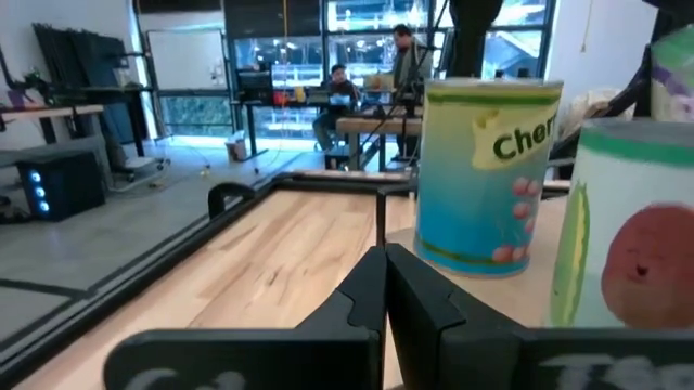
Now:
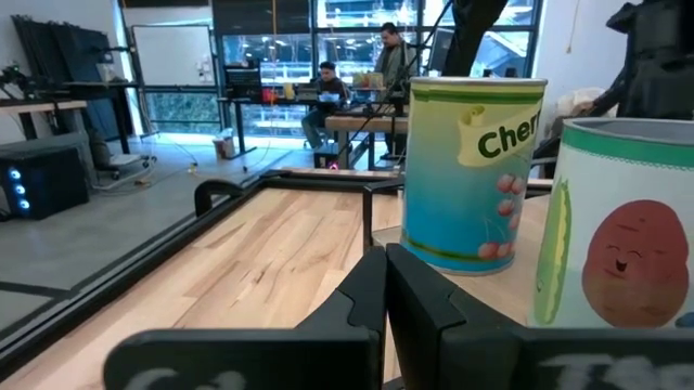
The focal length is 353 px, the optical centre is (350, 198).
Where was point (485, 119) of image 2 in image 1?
[500, 122]
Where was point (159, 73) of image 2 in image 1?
[173, 77]
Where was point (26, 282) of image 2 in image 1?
[46, 282]
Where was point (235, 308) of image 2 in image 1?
[249, 309]
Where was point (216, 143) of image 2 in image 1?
[228, 146]
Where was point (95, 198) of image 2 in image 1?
[111, 201]
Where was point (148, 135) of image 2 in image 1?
[162, 138]
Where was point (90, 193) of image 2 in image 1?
[106, 195]
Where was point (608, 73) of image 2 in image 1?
[625, 72]
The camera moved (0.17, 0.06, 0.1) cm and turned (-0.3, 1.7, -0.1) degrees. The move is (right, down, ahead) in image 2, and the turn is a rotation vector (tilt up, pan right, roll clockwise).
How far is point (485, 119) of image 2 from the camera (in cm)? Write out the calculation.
Match in image 1: (500, 122)
Lens distortion: small
Corrected for the turn = (500, 122) rotated by (0.3, -1.7, 0.1) degrees = (488, 121)
Parallax in x = 488 - 485 = 3 px, too small to triangulate
Depth: about 16.0 cm
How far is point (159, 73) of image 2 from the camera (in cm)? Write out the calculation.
Match in image 1: (173, 77)
Lens distortion: small
Corrected for the turn = (173, 77) rotated by (0.3, -1.7, 0.1) degrees = (160, 73)
Parallax in x = 160 - 159 = 1 px, too small to triangulate
Depth: about 499.1 cm
